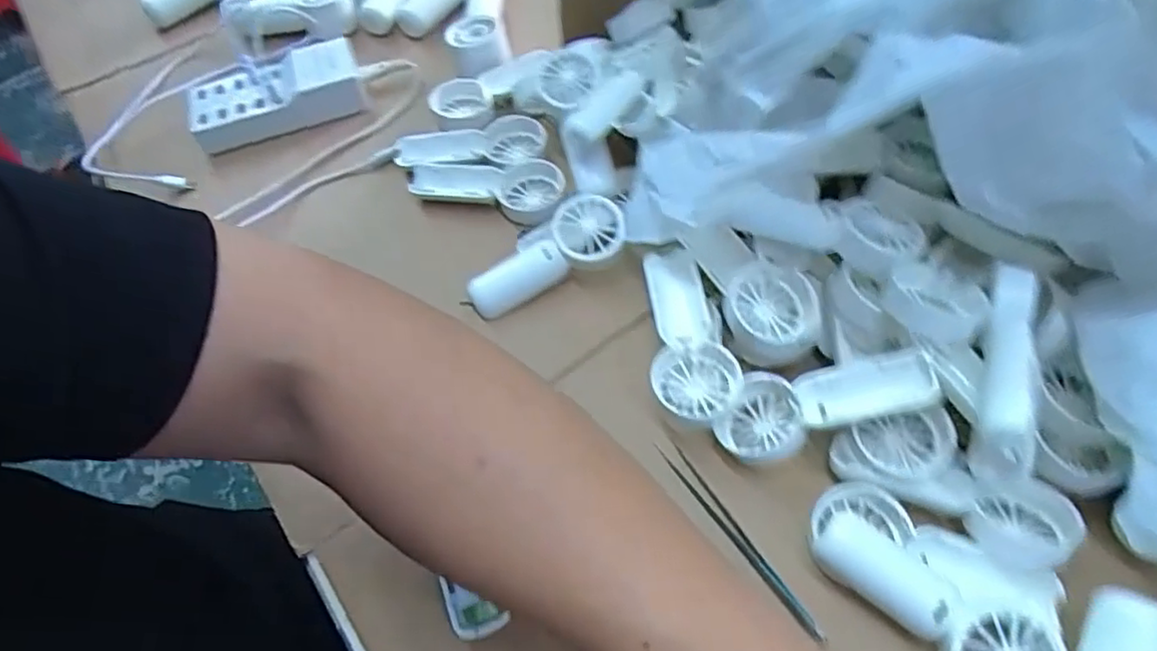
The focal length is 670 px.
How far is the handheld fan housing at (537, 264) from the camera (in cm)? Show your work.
Edges: (483, 319), (619, 205)
Real size ≈ 11.5 cm
Size in the image = √((619 - 483)² + (319 - 205)²) = 177 px
Distance = focal length × real size / size in the image = 670 × 11.5 / 177 = 43.5 cm
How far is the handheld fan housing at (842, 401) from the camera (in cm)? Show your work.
Edges: (714, 436), (927, 360)
Real size ≈ 11.8 cm
Size in the image = √((927 - 714)² + (436 - 360)²) = 226 px
Distance = focal length × real size / size in the image = 670 × 11.8 / 226 = 35.0 cm
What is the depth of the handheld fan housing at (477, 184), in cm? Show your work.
Edges: (407, 186), (566, 179)
Real size ≈ 11.4 cm
Size in the image = √((566 - 407)² + (186 - 179)²) = 159 px
Distance = focal length × real size / size in the image = 670 × 11.4 / 159 = 48.0 cm
